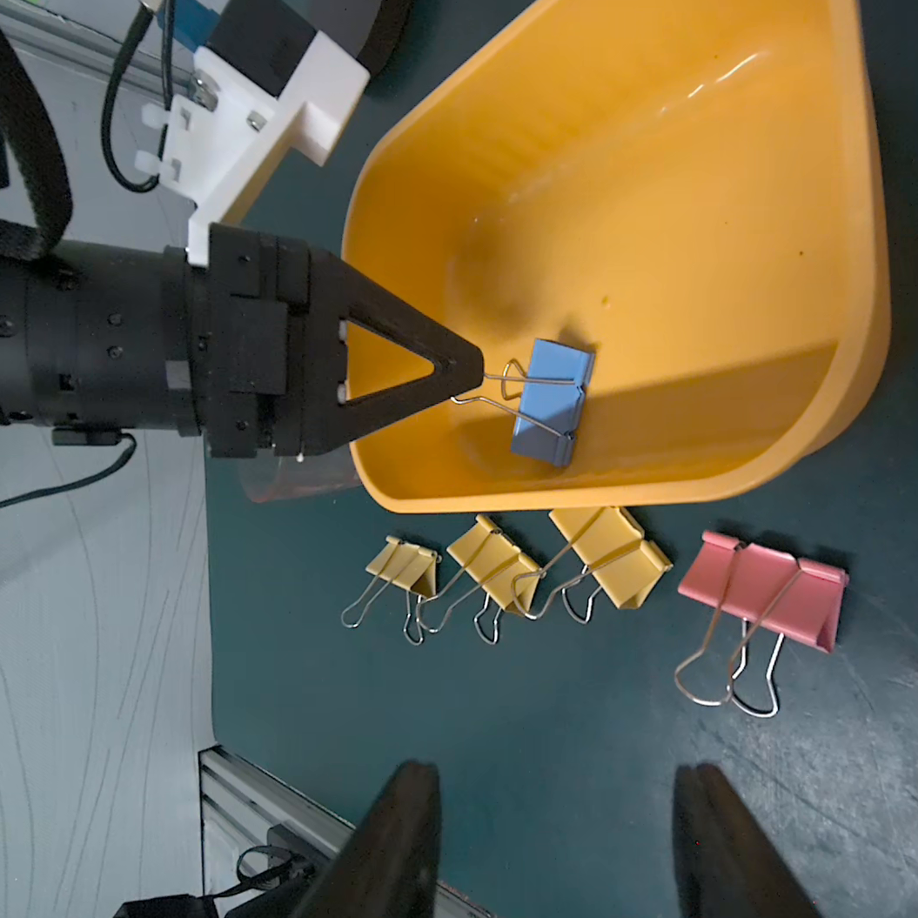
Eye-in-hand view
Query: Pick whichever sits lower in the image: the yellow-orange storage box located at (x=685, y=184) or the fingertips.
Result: In the image, the fingertips appear lower than the yellow-orange storage box located at (x=685, y=184).
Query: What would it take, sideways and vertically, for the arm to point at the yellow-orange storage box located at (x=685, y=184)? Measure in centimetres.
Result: 5.6 cm right and 7.7 cm up should do it.
